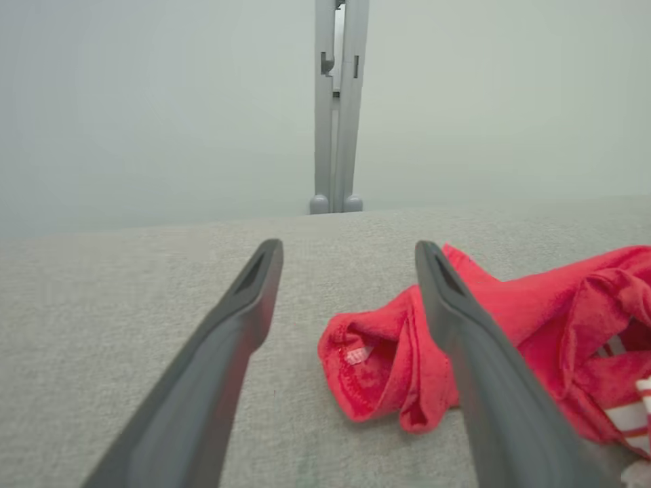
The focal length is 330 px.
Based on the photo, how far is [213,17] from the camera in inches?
18.87

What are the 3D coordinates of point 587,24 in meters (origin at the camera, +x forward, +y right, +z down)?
(0.554, 0.483, -0.406)

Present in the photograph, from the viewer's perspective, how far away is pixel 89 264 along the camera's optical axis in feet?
0.915

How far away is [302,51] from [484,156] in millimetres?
425

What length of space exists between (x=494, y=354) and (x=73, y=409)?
8.17 inches

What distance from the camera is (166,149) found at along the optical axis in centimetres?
57.5

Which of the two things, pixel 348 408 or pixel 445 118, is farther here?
pixel 445 118

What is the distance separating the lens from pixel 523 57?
1.873 feet

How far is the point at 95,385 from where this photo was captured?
186 millimetres

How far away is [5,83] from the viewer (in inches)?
18.74

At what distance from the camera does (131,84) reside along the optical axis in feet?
1.673

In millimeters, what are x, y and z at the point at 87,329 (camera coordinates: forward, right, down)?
(219, -154, 55)

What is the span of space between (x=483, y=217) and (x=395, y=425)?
10.99 inches

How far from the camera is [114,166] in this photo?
574 millimetres

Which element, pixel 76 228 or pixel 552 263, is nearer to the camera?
pixel 552 263

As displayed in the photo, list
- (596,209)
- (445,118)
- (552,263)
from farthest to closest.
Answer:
1. (445,118)
2. (596,209)
3. (552,263)

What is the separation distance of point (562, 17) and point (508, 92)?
148 mm
